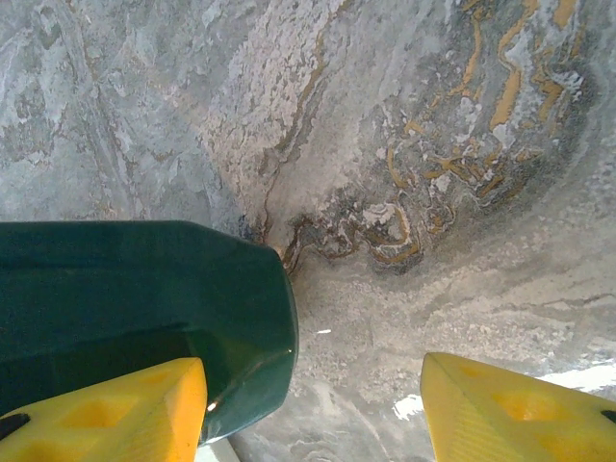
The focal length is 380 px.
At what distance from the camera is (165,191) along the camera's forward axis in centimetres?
18.7

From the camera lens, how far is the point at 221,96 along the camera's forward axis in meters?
0.147

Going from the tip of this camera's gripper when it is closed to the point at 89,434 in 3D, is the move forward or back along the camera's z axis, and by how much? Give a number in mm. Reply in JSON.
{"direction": "back", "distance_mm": 35}

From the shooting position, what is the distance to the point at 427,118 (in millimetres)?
105

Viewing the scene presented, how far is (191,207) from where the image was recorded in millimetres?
179

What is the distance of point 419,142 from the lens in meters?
0.109

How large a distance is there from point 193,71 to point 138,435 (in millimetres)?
136

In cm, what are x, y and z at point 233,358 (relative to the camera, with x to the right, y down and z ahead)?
(-2.2, 3.6, 10.7)

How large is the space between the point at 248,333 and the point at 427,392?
53mm

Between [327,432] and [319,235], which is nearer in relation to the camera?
[319,235]

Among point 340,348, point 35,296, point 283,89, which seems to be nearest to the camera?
point 35,296

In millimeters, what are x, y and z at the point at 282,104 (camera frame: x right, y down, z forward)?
(-9, -45, 132)

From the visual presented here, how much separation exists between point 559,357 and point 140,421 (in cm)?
10.7

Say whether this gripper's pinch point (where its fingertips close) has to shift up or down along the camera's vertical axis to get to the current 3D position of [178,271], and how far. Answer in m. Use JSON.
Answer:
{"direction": "up", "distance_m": 0.024}

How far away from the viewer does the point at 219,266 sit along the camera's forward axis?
0.385 feet

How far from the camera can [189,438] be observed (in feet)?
0.273

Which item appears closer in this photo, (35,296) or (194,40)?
(35,296)

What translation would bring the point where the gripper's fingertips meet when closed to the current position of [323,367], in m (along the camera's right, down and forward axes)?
(0.005, 0.022, 0.066)

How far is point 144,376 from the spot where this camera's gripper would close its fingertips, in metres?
0.039

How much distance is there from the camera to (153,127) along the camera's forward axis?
17.8 cm

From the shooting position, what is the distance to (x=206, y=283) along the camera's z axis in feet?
0.365

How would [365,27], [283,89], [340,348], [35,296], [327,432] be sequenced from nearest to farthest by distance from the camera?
[35,296], [365,27], [283,89], [340,348], [327,432]

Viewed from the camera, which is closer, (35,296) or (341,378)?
(35,296)

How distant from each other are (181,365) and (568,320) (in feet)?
0.328

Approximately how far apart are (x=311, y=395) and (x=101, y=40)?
196 mm

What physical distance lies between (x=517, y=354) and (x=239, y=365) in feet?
0.269

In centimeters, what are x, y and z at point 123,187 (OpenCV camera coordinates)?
(-10.4, -2.5, 20.9)
